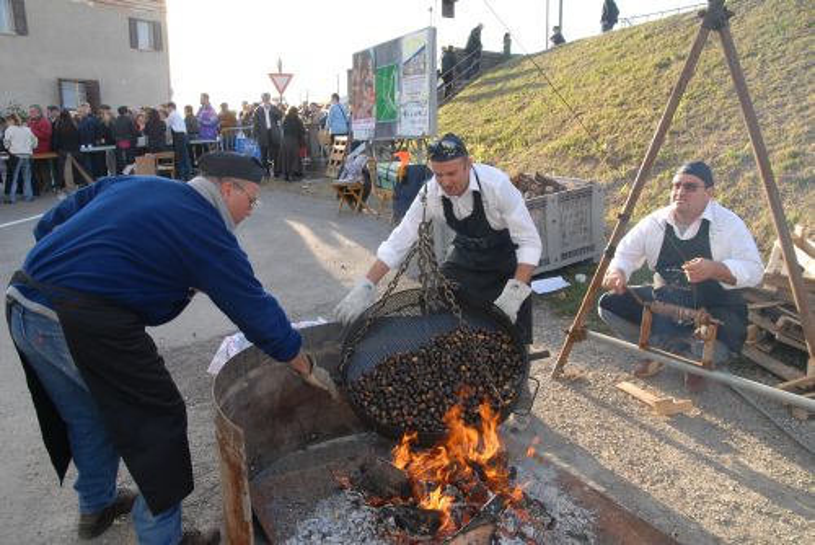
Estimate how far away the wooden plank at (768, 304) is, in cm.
483.0
